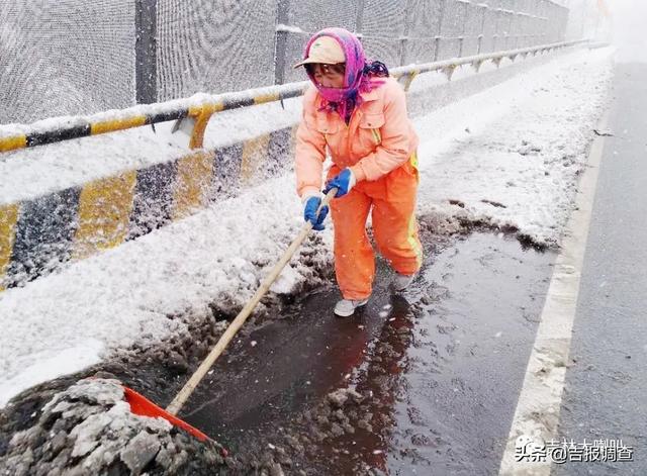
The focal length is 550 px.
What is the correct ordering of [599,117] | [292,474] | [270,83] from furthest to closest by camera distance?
[599,117] → [270,83] → [292,474]

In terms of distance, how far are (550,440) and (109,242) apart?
93.8 inches

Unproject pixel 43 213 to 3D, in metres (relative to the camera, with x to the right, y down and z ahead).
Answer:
(-1.30, -0.11, 2.55)

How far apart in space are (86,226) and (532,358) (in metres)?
2.43

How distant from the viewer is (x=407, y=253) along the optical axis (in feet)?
11.3

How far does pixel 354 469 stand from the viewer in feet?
7.11

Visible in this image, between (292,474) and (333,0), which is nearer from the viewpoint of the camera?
(292,474)

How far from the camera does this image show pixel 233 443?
2266mm

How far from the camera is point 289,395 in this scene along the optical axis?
258 centimetres

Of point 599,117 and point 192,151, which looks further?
point 599,117

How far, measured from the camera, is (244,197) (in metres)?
4.36

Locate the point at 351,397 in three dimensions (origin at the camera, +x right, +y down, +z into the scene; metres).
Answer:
(0.13, 0.75, 2.56)

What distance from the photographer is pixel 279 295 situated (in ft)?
11.1

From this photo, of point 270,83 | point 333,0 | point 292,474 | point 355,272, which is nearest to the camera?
point 292,474

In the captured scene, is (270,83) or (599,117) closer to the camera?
(270,83)

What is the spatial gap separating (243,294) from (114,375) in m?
0.98

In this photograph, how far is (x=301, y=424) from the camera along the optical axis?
2.38 meters

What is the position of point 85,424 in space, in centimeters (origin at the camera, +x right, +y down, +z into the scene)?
(-80, 63, 184)

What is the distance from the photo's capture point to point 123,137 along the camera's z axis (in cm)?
319

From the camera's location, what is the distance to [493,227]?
4652 millimetres

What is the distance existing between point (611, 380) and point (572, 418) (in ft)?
1.47

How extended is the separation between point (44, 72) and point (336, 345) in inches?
86.1

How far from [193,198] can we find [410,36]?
619cm
